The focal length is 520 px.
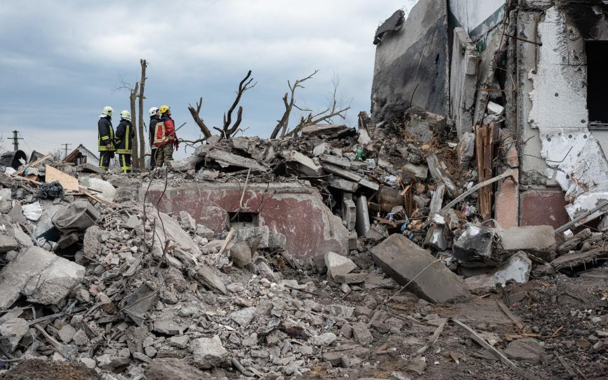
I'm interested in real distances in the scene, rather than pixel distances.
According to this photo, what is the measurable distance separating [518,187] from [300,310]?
13.5 feet

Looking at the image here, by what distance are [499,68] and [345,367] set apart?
5.56 meters

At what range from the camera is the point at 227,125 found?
12992 mm

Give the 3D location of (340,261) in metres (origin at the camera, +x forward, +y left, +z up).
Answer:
(7.09, -0.50, -0.98)

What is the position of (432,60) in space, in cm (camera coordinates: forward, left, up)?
(1068, -263, 266)

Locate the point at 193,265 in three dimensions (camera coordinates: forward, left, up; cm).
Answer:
(552, 118, -80)

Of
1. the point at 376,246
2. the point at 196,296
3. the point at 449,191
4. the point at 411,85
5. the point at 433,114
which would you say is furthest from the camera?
the point at 411,85

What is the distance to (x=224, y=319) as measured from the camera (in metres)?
4.84

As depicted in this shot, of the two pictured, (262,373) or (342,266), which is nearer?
(262,373)

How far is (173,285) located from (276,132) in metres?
9.34

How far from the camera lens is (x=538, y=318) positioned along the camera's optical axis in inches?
210

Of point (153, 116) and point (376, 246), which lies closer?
point (376, 246)

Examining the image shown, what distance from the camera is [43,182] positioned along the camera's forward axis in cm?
706

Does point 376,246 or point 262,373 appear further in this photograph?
point 376,246

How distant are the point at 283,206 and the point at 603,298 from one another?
4372 millimetres

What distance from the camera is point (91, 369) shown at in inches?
151

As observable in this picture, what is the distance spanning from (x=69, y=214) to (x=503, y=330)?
4.67m

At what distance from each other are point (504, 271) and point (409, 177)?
2645 mm

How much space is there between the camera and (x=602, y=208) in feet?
23.7

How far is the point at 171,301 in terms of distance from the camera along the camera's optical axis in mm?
4891

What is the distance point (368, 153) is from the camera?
31.1 feet

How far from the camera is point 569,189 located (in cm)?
757

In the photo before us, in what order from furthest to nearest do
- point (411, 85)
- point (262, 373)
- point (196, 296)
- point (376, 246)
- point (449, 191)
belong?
point (411, 85) > point (449, 191) > point (376, 246) > point (196, 296) > point (262, 373)
